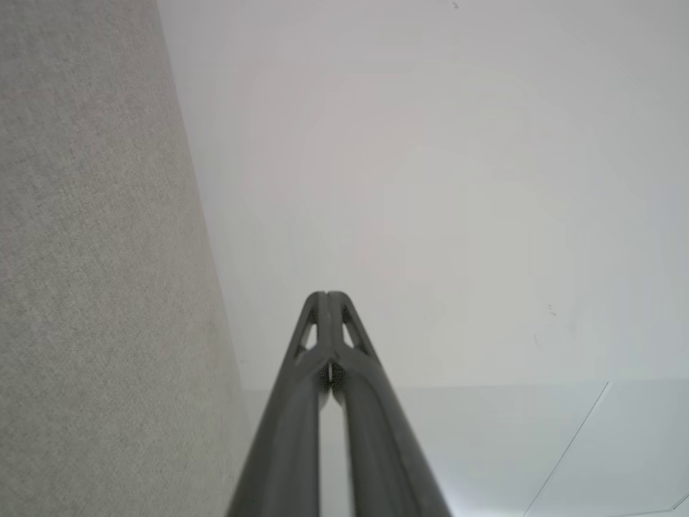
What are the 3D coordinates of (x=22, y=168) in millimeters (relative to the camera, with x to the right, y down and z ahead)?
(-151, -42, 154)

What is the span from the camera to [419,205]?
0.559 m

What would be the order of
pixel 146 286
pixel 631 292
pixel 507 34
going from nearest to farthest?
pixel 146 286 < pixel 507 34 < pixel 631 292

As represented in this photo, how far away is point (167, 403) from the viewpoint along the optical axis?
11.38 inches

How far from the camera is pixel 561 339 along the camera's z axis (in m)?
0.693

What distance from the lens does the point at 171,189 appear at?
0.312 m

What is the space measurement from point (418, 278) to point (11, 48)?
0.578m

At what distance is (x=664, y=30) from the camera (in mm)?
425

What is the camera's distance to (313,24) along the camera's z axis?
43.7 centimetres

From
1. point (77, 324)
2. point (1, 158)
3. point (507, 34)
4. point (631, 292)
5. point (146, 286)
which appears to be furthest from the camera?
point (631, 292)

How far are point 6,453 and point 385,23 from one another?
51.8cm

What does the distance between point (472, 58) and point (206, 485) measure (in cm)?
59.1

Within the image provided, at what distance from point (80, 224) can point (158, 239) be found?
0.091 metres

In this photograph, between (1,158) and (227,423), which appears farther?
(227,423)

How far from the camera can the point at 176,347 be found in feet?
1.007

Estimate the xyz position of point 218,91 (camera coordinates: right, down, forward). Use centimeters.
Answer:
(-18.1, -23.8, 48.8)

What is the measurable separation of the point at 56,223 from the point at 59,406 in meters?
0.096

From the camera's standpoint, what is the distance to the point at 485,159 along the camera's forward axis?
50.9cm

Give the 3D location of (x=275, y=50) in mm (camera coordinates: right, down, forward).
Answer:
(-92, -276, 455)

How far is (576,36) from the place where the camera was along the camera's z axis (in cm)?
42.9

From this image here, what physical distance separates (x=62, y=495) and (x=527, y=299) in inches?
26.06

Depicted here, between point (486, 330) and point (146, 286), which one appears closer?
point (146, 286)

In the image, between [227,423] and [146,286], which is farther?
[227,423]
